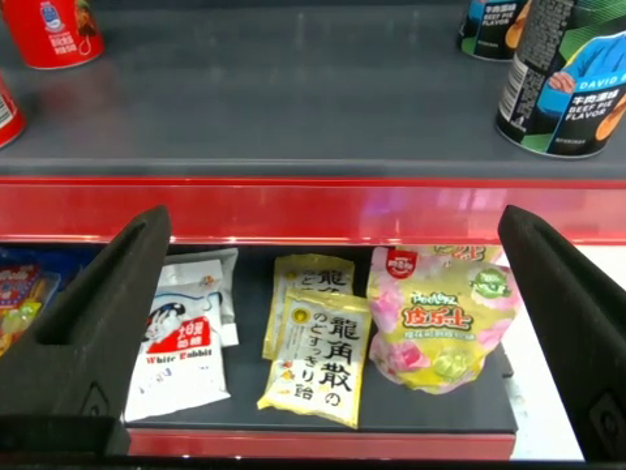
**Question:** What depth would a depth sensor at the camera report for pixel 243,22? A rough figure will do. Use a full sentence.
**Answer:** Measured from the camera, pixel 243,22 is 43 cm away.

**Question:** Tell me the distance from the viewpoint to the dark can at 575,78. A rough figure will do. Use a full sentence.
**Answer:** The camera sees the dark can at 575,78 at a depth of 23 cm.

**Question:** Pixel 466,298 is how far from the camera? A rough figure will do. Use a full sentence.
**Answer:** The distance from the camera to pixel 466,298 is 51 cm.

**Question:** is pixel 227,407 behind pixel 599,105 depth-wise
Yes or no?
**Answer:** yes

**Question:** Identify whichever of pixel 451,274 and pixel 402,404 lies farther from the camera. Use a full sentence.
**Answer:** Looking at pixel 451,274 and pixel 402,404, the one further back is pixel 402,404.

